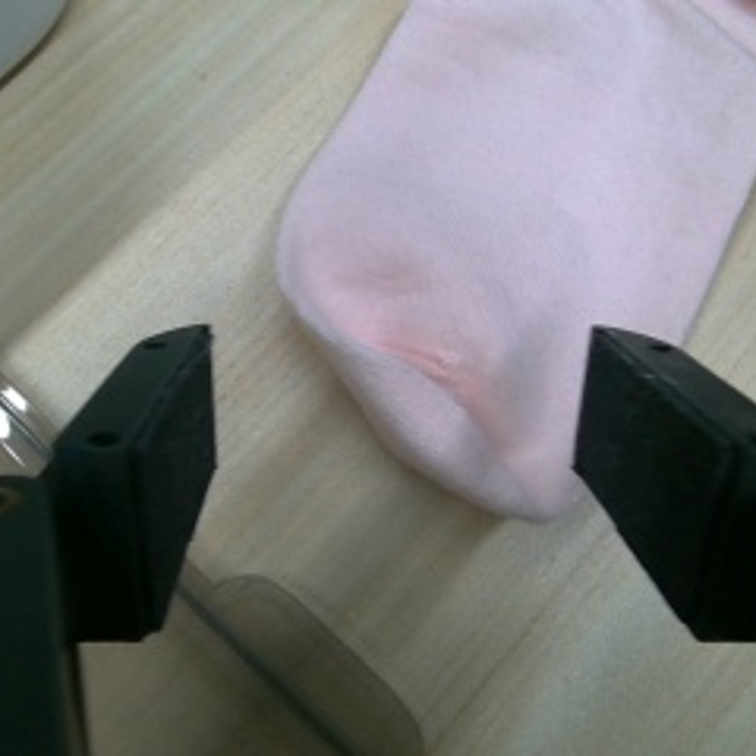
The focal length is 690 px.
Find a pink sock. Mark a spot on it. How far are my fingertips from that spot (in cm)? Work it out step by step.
Where the fingertips would meet: at (413, 390), depth ≈ 11.2 cm
Pink sock: at (518, 200), depth ≈ 14.1 cm
Ahead = object depth - fingertip depth = 14.1 - 11.2 = 2.9 cm
Right of the fingertips ≈ 2.4 cm
Down from the fingertips ≈ -3.9 cm
Distance = √(ahead² + right² + down²) = √(2.9² + 2.4² + (-3.9)²) = 5.4 cm
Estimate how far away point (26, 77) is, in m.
0.14
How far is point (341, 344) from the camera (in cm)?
13.0
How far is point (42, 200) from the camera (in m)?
0.14
